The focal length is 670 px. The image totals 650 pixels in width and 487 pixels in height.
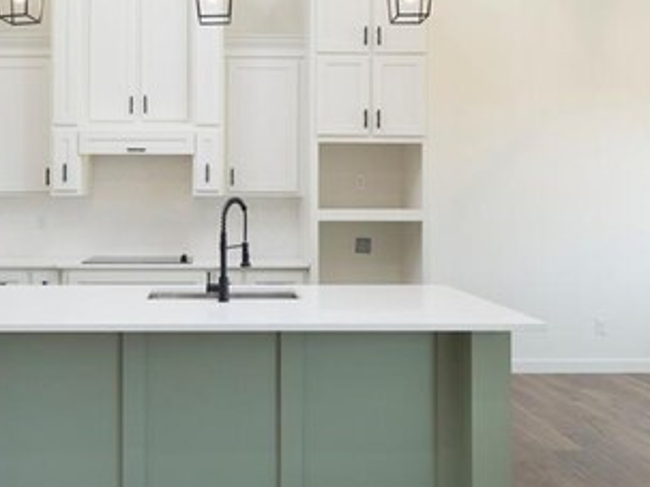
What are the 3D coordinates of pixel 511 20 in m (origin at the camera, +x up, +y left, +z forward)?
(1.81, -1.46, 5.63)

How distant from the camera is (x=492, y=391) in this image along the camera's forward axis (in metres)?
2.93

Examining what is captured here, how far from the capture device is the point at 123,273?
4.71 meters

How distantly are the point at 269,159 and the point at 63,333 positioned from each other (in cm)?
265

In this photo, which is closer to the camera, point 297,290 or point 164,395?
point 164,395

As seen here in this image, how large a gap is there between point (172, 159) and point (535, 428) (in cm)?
308

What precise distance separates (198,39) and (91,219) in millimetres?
1638

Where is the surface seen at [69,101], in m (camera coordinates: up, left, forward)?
(1.02, 1.84, 4.58)

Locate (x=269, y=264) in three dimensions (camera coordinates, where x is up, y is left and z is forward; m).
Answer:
(-0.14, 0.41, 4.78)

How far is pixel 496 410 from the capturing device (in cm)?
294

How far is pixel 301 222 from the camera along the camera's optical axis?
522 cm

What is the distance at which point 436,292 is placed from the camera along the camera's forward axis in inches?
136

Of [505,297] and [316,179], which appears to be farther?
[505,297]

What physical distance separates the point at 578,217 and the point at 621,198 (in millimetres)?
376

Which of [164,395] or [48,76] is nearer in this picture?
[164,395]

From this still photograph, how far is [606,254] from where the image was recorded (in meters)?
5.88

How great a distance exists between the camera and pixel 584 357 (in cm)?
587

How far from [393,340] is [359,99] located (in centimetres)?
234

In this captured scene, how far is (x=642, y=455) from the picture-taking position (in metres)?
4.05

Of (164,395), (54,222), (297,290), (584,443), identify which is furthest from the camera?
(54,222)

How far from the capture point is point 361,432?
118 inches

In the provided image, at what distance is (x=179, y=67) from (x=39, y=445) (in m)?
2.92

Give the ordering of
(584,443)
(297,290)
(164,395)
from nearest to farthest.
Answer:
(164,395) < (297,290) < (584,443)
